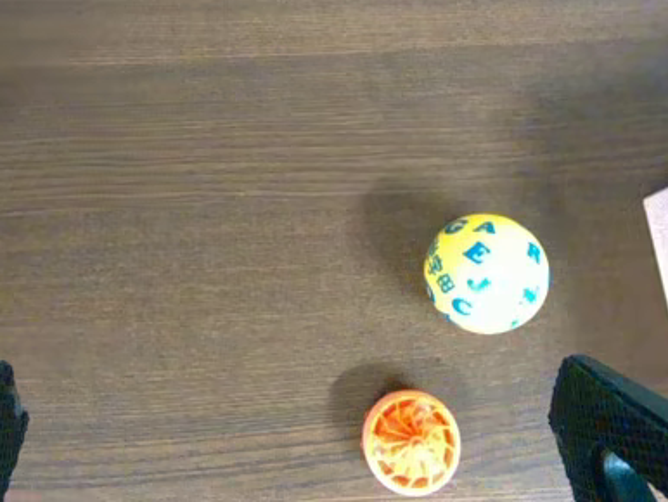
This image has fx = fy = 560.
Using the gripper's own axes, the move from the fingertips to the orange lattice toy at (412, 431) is 0.06 m to the right, 0.17 m down and 0.14 m forward.
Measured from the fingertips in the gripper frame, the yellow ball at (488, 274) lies 0.10 m to the right, 0.09 m down and 0.17 m forward.
